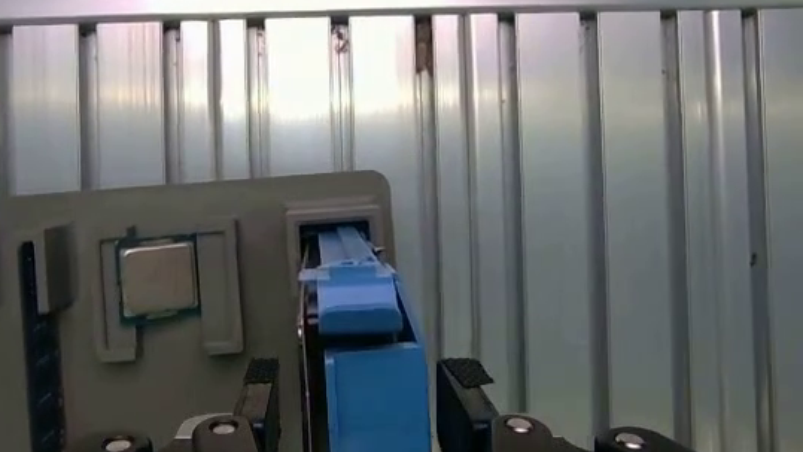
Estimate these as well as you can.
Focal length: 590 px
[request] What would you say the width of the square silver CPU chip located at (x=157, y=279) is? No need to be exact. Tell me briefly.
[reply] Close to 32mm.
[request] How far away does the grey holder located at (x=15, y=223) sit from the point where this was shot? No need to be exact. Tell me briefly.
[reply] Maybe 267mm.
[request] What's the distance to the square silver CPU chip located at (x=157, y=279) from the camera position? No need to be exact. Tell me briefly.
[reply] The camera is 259mm from the square silver CPU chip located at (x=157, y=279).
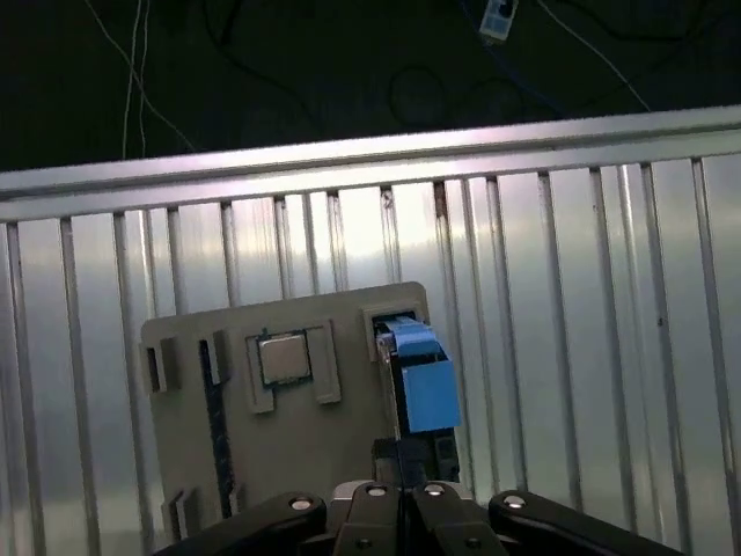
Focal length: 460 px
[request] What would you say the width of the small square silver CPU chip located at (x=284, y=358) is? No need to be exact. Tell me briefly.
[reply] Close to 33mm.
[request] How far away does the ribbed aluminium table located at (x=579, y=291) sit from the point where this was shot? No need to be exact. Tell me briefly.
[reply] Maybe 347mm.
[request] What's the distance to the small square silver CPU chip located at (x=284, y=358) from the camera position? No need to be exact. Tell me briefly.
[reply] The camera is 321mm from the small square silver CPU chip located at (x=284, y=358).
